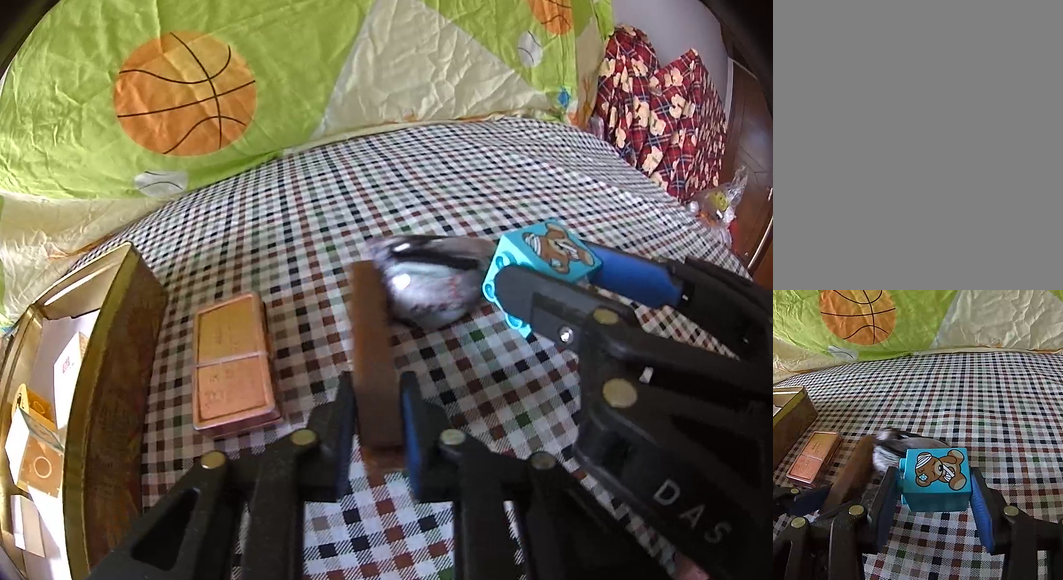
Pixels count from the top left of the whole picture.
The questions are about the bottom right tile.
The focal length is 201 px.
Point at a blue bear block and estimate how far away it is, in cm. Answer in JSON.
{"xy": [936, 476], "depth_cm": 11.0}
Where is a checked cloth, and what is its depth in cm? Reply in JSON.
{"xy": [1044, 424], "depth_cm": 20.6}
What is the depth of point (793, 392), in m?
0.268
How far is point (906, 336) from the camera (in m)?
0.350
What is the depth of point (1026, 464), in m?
0.170
